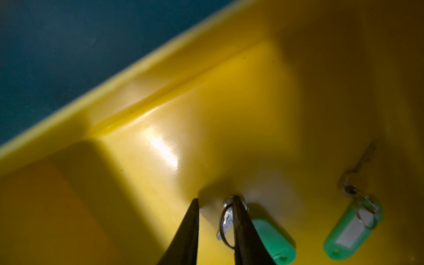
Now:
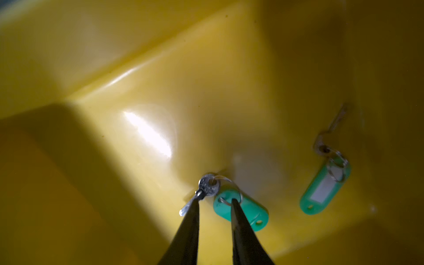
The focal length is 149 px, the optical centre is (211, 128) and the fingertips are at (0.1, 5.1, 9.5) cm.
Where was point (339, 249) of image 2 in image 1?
out of view
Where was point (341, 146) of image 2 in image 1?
[371, 187]
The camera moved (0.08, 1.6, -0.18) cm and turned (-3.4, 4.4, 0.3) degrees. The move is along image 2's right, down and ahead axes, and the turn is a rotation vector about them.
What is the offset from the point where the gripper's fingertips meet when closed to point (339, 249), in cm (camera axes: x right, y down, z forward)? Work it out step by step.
In image 1: out of view, so can't triangulate
Estimated depth ≈ 12.0 cm
Right of the camera ≈ 10.4 cm
Down from the camera ≈ 9.1 cm
Offset = (right, down, depth) − fingertips = (10.4, 9.1, 12.0) − (0.1, 5.1, 9.5) = (10.3, 4.0, 2.5) cm
Between the fingers? no
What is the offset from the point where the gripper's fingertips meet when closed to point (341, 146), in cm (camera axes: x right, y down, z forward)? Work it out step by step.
In image 1: (371, 187)
Lens distortion: small, but non-square pixels can throw off triangulation
Estimated depth ≈ 10.9 cm
Right of the camera = (x − centre x) × depth ÷ focal length = (341 − 211) × 10.9 ÷ 149 = 9.5 cm
Down from the camera = (y − centre y) × depth ÷ focal length = (146 − 128) × 10.9 ÷ 149 = 1.3 cm
Offset = (right, down, depth) − fingertips = (9.5, 1.3, 10.9) − (0.1, 5.1, 9.5) = (9.4, -3.8, 1.4) cm
Between the fingers? no
